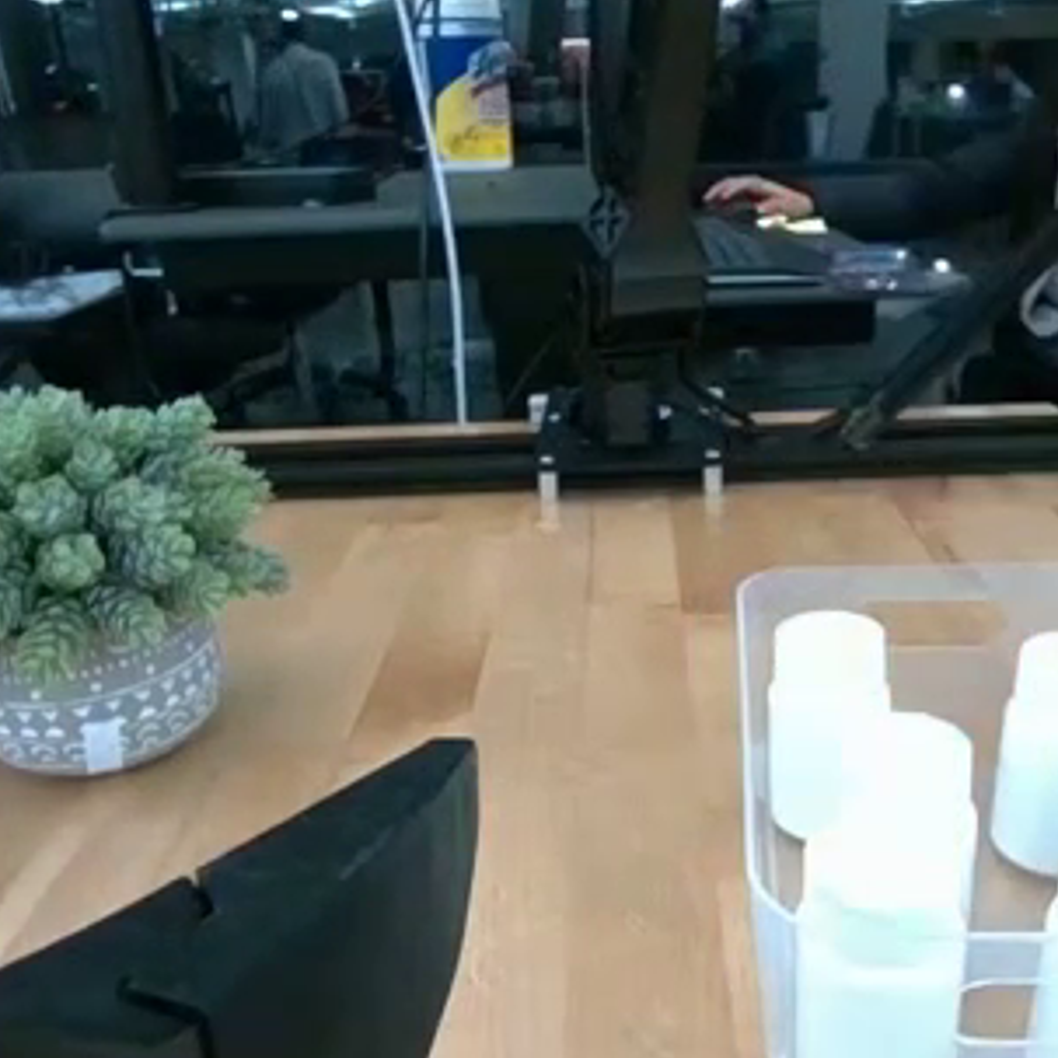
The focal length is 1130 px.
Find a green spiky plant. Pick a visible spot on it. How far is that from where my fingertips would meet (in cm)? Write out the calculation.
Where the fingertips would meet: pixel (789, 797), depth ~ 11.0 cm
Green spiky plant: pixel (57, 515), depth ~ 38.4 cm
Ahead = object depth - fingertip depth = 38.4 - 11.0 = 27.4 cm
Right of the fingertips ~ -22.4 cm
Down from the fingertips ~ -4.8 cm
Straight-line distance = sqrt(ahead**2 + right**2 + down**2) = sqrt(27.4**2 + (-22.4)**2 + (-4.8)**2) = 35.7 cm
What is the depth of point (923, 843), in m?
0.270
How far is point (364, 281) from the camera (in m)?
1.110
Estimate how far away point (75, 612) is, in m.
0.386
